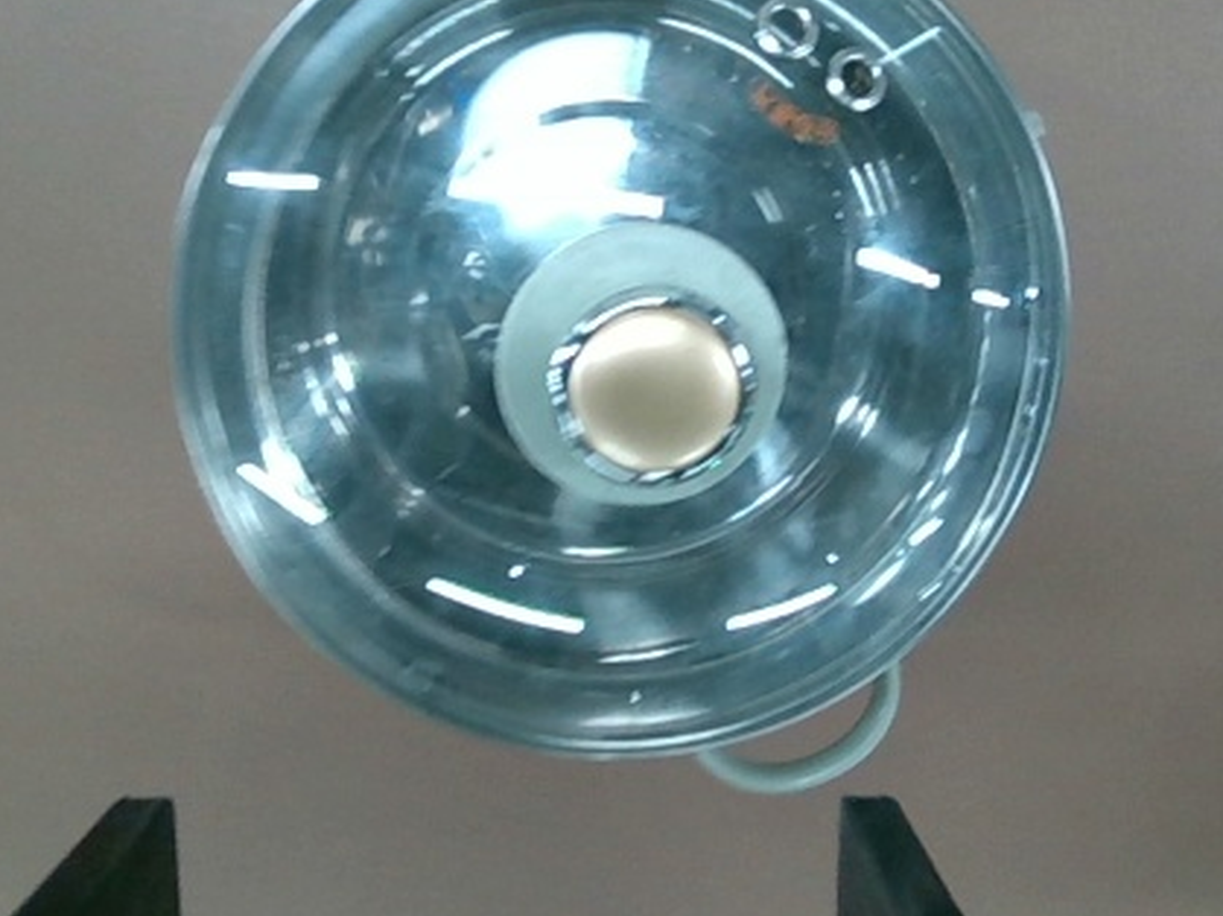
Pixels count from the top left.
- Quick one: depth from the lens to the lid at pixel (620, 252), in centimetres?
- 26.5 centimetres
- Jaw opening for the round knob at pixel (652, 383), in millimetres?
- 37 millimetres
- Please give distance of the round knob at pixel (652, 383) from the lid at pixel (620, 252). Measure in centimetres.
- 3.6 centimetres
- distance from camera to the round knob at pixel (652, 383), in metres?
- 0.248 metres
